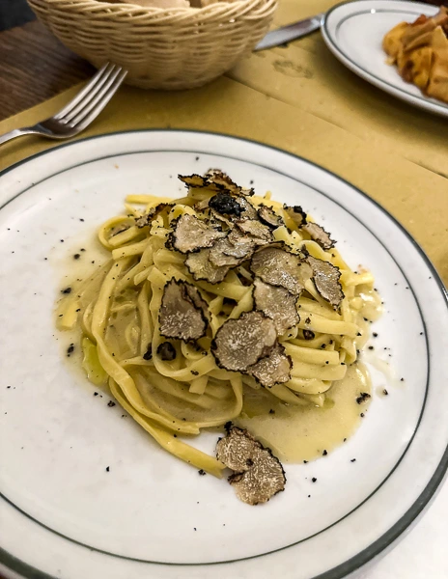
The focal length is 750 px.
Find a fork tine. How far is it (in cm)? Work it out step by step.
Position in the image: (98, 104)
Opposite edges: (76, 129), (126, 70)
Size in the image = √((126 - 76)² + (129 - 70)²) = 77 px
Actual size ≈ 5.1 cm
Depth = focal length × actual size / size in the image = 750 × 5.1 / 77 = 49.7 cm
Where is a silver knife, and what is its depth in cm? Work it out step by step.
Position in the image: (290, 32)
Opposite edges: (254, 48), (323, 15)
Size in the image = √((323 - 254)² + (48 - 15)²) = 76 px
Actual size ≈ 6.7 cm
Depth = focal length × actual size / size in the image = 750 × 6.7 / 76 = 66.1 cm
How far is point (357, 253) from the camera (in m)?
0.442
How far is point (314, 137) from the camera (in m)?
0.543
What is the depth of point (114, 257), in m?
0.420
